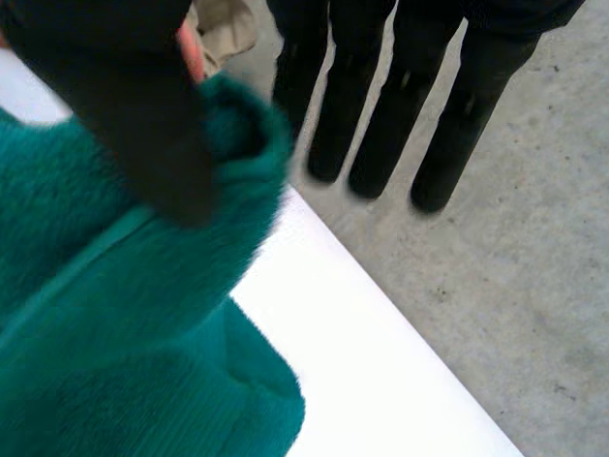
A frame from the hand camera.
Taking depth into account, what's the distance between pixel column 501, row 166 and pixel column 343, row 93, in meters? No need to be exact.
0.54 meters
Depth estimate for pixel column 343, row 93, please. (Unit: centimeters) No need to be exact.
13 centimeters
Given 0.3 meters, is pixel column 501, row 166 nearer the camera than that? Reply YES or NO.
NO
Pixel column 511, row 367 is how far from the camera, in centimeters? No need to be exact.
58 centimeters
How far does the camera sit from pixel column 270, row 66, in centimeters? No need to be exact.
81 centimeters
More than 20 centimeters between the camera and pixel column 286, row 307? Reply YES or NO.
YES
